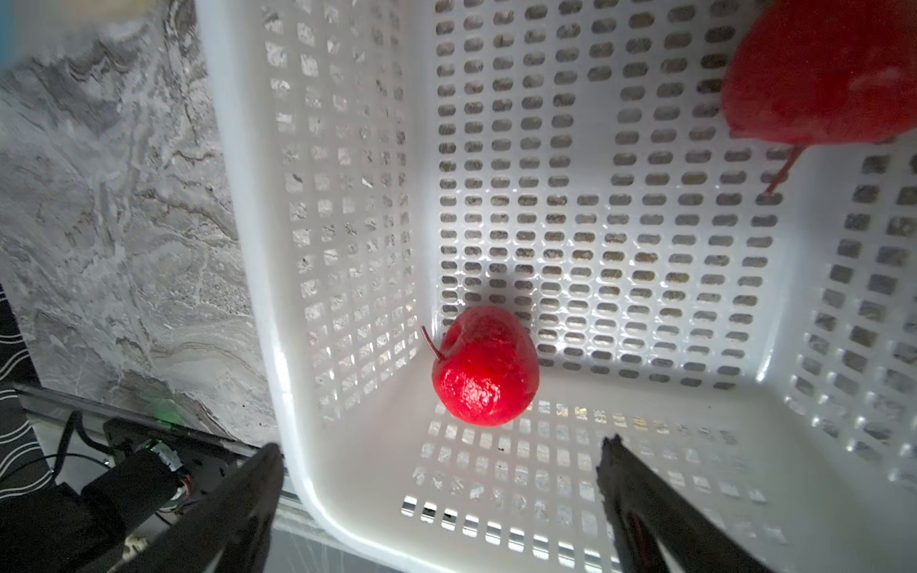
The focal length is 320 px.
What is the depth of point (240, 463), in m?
0.332
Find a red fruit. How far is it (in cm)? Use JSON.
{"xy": [485, 368], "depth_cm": 15.8}
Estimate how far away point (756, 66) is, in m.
0.112
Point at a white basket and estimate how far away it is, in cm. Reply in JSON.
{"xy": [473, 152], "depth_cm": 19.0}
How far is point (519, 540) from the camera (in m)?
0.141
